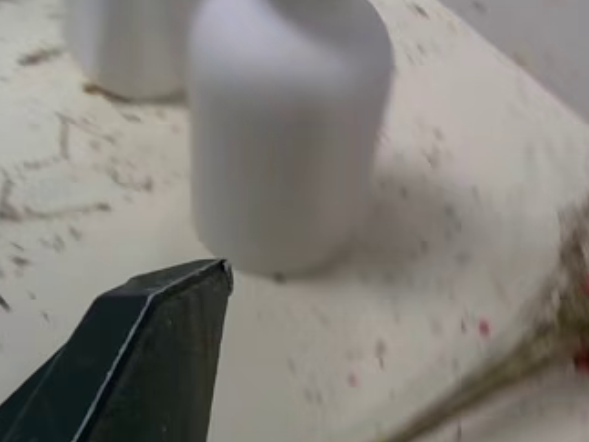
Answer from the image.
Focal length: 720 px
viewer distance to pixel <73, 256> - 31.8 cm.
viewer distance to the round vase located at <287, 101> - 24.6 cm.
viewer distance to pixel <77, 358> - 7.2 cm.
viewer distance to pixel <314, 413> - 28.3 cm.
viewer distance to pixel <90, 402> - 6.7 cm.
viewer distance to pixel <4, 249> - 31.6 cm.
